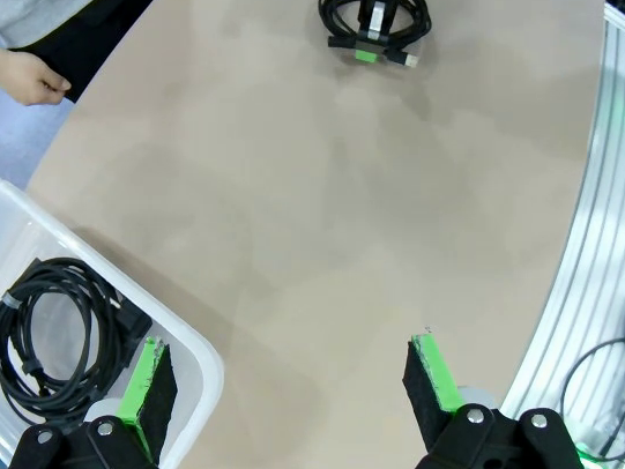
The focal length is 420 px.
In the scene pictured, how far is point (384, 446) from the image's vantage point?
0.370 meters

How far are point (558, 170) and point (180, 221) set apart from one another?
429 mm

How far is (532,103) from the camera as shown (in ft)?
1.452

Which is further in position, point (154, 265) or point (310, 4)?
point (310, 4)

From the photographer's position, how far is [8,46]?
0.488m

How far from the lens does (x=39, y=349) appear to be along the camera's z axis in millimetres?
393

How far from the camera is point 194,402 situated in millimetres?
378

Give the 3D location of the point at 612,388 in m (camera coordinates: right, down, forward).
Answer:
(0.472, 0.236, 0.501)

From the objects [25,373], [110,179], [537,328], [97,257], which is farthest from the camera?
[537,328]

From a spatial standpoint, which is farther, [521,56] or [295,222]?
[521,56]

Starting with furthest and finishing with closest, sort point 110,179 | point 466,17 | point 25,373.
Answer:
point 466,17, point 110,179, point 25,373

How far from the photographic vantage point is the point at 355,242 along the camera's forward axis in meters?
0.414

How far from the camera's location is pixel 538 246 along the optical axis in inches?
16.04

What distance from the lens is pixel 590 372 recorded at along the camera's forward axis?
1.669 feet

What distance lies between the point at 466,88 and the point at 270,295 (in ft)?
1.058

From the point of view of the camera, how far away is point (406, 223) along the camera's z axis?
41.6 centimetres

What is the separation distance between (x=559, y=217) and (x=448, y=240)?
141 mm

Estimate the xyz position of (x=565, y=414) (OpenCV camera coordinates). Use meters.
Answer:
(0.376, 0.261, 0.498)

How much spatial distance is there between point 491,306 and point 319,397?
19.5cm

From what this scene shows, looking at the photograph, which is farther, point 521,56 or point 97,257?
point 521,56

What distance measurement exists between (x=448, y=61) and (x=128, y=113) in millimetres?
390

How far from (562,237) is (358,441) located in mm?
307

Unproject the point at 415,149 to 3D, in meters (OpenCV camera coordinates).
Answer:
(0.111, -0.091, 0.433)
